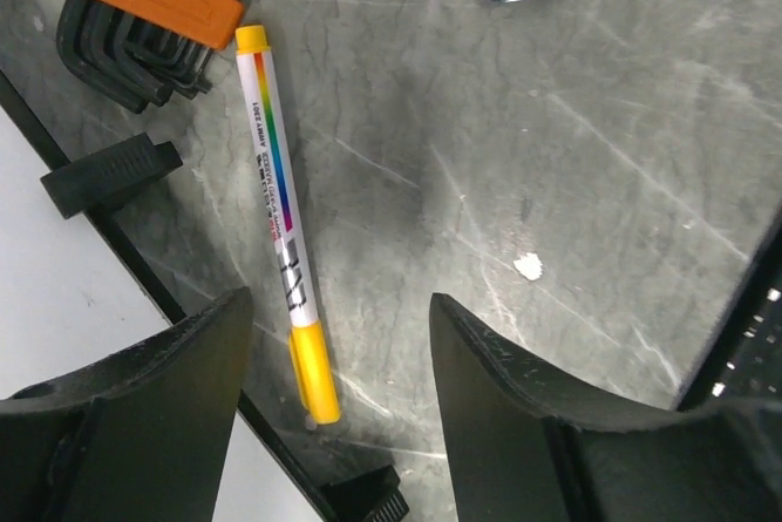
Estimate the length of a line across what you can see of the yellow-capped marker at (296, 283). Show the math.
Actual size ≈ 14.2 cm
Endpoints: (247, 24), (324, 425)
Apparent size = sqrt((324 - 247)^2 + (425 - 24)^2) = 408 px
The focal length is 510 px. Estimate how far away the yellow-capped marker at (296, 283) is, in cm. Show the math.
Depth = focal length * actual size / apparent size = 510 * 14.2 / 408 = 17.8 cm
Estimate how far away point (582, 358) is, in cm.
19.0
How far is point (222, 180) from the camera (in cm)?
17.4
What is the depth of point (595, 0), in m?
0.150
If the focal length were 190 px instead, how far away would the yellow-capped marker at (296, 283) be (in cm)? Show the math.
Depth = focal length * actual size / apparent size = 190 * 14.2 / 408 = 6.6 cm
